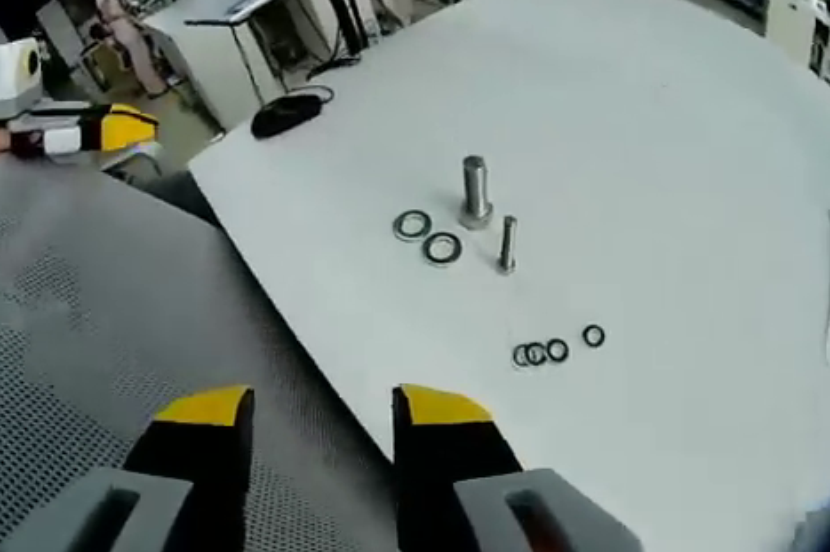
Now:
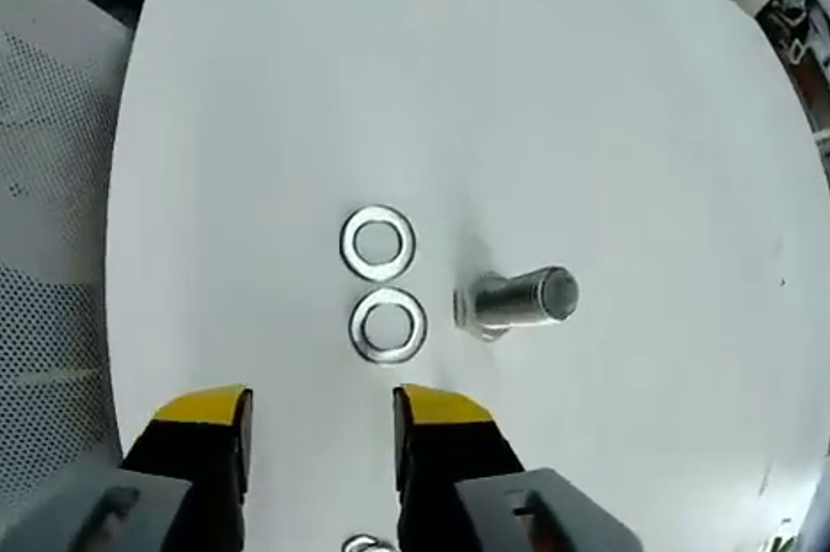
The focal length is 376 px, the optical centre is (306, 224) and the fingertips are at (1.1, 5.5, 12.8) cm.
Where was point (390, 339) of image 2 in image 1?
[446, 255]
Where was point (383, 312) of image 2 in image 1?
[435, 247]
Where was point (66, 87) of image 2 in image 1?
[196, 256]
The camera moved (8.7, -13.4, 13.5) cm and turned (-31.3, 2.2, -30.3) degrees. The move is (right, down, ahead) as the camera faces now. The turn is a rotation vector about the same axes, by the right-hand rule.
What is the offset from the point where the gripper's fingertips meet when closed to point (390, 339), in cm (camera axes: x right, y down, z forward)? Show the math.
Match in image 1: (446, 255)
Lens distortion: small
Without the rotation = (446, 255) rotated by (31.3, -2.2, 30.3) degrees = (457, 118)
Shift in y = 118 - 339 = -221 px
Pixels from centre = 118 - 224 = -106 px
Depth = (focal length · move down - pixels from centre · move ahead) / shift = (376 · (-13.4) - (-106) · 13.5) / (-221) = (-5038.4 - (-1431)) / (-221) = -3607.4 / (-221) = 16.3 cm
Right of the camera ≈ 3.8 cm
Down from the camera ≈ 5.3 cm
From the fingertips = (right, down, depth) - fingertips = (3.8, 5.3, 16.3) - (1.1, 5.5, 12.8) = (2.7, -0.2, 3.5) cm
If I closed now, would that point be between the fingertips? no
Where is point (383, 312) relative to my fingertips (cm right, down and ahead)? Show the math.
Match in image 1: (435, 247)
Lens distortion: small
Without the rotation = (435, 247) rotated by (31.3, -2.2, 30.3) degrees = (453, 105)
Shift in y = 105 - 312 = -207 px
Pixels from centre = 105 - 224 = -119 px
Depth = (focal length · move down - pixels from centre · move ahead) / shift = (376 · (-13.4) - (-119) · 13.5) / (-207) = (-5038.4 - (-1606.5)) / (-207) = -3431.9 / (-207) = 16.6 cm
Right of the camera ≈ 3.5 cm
Down from the camera ≈ 4.0 cm
From the fingertips = (right, down, depth) - fingertips = (3.5, 4.0, 16.6) - (1.1, 5.5, 12.8) = (2.4, -1.5, 3.8) cm
If I closed now, would that point be between the fingertips? no
